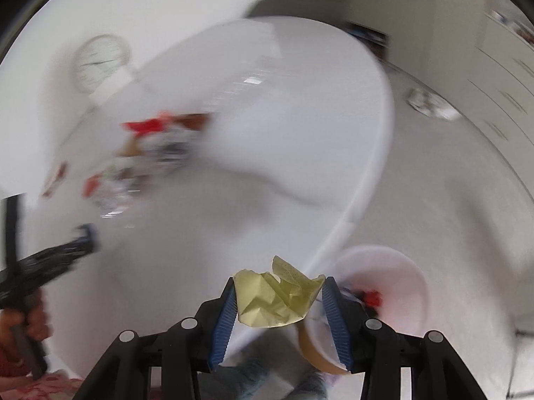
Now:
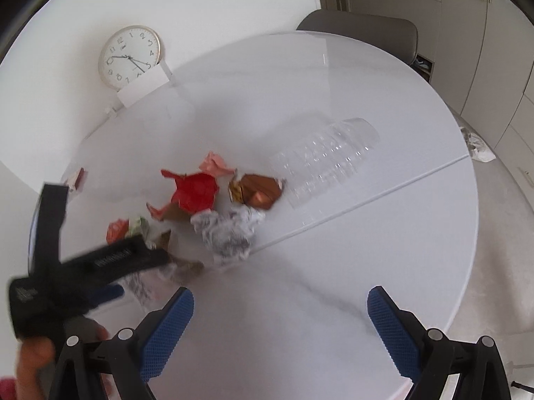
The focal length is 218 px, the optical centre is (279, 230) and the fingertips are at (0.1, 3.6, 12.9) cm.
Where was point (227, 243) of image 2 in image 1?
[167, 149]
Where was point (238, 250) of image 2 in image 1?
[176, 154]
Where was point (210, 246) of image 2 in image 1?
[155, 155]
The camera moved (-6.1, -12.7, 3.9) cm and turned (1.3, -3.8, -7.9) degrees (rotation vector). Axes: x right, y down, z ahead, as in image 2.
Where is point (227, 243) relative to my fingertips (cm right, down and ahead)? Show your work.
Same point in image 1: (167, 149)
Lens distortion: too large to triangulate
Depth ≈ 20.9 cm
Right of the camera = (x − centre x) × depth / focal length = (227 − 279) × 20.9 / 218 = -5.0 cm
Down from the camera = (y − centre y) × depth / focal length = (243 − 230) × 20.9 / 218 = 1.2 cm
From the fingertips = (right, down, depth) − fingertips = (-5.0, 1.2, 20.9) − (0.1, 3.6, 12.9) = (-5.1, -2.4, 8.0) cm
Is that point where the fingertips would close? no
